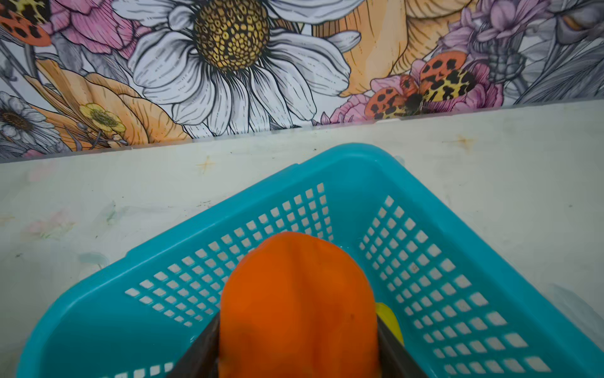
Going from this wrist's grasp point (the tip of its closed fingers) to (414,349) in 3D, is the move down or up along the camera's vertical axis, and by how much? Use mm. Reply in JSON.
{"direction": "down", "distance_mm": 68}

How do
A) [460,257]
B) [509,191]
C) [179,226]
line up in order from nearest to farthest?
[460,257] < [179,226] < [509,191]

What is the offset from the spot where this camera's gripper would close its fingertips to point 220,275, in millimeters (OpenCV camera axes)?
(-64, 10, 87)

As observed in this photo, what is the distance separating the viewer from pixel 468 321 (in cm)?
13.0

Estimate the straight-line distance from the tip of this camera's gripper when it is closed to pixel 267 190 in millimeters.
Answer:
89

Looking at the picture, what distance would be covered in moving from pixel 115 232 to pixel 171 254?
8.66 inches

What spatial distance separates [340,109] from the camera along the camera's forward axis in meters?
0.348

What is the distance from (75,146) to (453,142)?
677 mm

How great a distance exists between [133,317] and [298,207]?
148 millimetres

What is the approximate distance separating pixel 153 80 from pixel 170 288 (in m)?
0.301

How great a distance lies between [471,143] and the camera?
283 millimetres

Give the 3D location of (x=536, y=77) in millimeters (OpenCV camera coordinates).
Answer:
(341, -163, 300)

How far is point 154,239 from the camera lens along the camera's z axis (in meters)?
0.151

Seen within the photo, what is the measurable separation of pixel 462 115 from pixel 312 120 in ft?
0.732

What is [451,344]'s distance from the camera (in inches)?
5.83

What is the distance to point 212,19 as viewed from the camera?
10.06 inches

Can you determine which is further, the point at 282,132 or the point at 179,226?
the point at 282,132

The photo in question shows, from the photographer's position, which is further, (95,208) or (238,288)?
(95,208)

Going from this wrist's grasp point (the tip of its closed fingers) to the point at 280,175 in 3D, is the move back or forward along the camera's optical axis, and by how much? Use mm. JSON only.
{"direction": "forward", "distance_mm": 70}

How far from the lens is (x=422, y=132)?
0.306m

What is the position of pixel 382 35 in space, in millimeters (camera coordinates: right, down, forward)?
(107, -191, 263)

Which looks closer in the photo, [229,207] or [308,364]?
[308,364]

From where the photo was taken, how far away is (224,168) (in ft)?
1.070

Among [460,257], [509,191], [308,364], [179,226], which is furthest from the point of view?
[509,191]

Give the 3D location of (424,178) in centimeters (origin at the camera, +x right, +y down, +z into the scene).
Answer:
(16.3, -2.5, 26.6)

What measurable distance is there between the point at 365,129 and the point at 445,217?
0.743 ft

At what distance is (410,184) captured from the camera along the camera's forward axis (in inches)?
5.61
